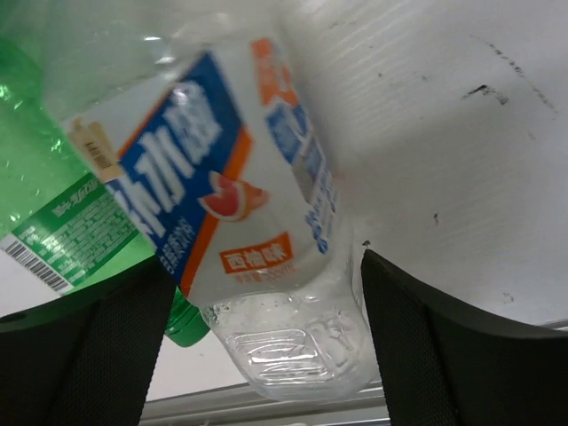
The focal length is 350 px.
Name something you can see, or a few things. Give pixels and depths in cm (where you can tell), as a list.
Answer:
- green bottle [44,177]: 12.9 cm
- blue-red label bottle [240,204]
- bench [444,106]: 12.8 cm

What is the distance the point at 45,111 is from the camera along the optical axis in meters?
0.136

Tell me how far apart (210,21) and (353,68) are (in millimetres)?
56

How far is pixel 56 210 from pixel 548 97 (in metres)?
0.183

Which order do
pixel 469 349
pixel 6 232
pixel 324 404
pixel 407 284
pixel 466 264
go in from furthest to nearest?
pixel 324 404 > pixel 466 264 > pixel 6 232 > pixel 407 284 > pixel 469 349

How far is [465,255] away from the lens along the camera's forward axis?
0.535ft

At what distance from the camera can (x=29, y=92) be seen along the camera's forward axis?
133 millimetres

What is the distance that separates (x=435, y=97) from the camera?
0.416ft

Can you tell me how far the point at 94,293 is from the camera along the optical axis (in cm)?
9.6

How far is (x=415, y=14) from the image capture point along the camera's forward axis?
11.4cm

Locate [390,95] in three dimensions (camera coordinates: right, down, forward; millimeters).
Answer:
(40, -46, 130)

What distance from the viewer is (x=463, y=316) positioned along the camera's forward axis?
0.079 meters

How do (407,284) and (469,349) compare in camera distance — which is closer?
(469,349)

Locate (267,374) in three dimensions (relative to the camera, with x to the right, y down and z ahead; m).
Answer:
(-0.007, 0.063, 0.140)

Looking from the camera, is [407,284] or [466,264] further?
[466,264]

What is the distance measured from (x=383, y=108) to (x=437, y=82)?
2.0cm

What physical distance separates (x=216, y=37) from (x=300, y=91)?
3.7 cm

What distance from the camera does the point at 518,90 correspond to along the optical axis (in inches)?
4.73
